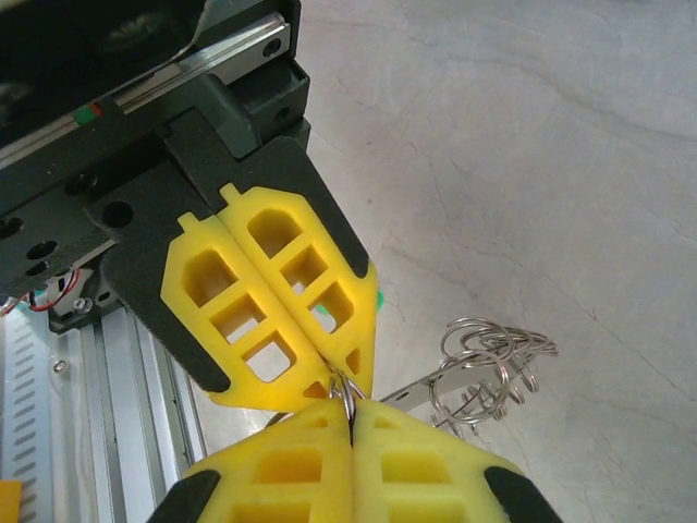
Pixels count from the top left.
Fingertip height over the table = 17.4 centimetres
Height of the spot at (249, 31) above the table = 21.2 centimetres
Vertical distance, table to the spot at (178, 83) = 21.6 centimetres
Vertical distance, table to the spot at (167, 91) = 21.7 centimetres
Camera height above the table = 27.0 centimetres
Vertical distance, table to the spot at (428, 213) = 0.0 centimetres
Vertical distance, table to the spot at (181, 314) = 19.6 centimetres
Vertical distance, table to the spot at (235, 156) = 20.5 centimetres
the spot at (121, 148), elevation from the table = 21.6 centimetres
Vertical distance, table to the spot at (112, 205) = 21.0 centimetres
